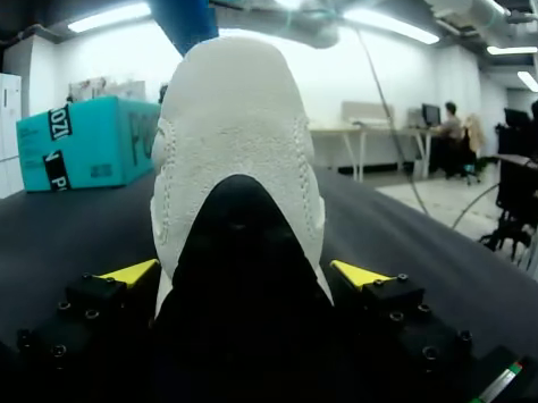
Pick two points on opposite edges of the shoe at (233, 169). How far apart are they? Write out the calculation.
Real size ≈ 6.6 cm
Endpoints: (156, 175), (311, 165)
Size in pixels = √((311 − 156)² + (175 − 165)²) = 155 px
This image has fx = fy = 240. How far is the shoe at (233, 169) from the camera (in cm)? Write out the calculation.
Distance from the camera = focal length × real size ÷ size in pixels = 240 × 6.6 ÷ 155 = 10.2 cm
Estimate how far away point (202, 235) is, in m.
0.079
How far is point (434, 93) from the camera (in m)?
3.257
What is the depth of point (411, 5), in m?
2.374
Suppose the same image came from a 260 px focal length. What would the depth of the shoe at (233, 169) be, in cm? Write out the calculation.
Distance from the camera = focal length × real size ÷ size in pixels = 260 × 6.6 ÷ 155 = 11.1 cm
